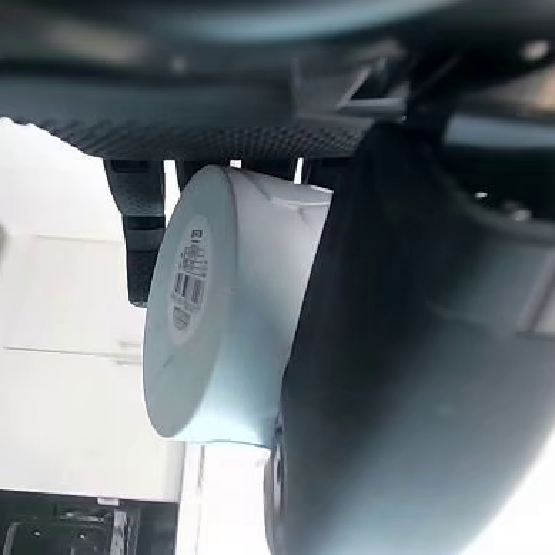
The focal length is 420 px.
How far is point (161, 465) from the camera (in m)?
1.293
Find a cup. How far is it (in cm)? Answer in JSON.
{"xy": [226, 320], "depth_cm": 7.4}
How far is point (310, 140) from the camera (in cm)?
7.0
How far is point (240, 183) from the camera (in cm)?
8.3
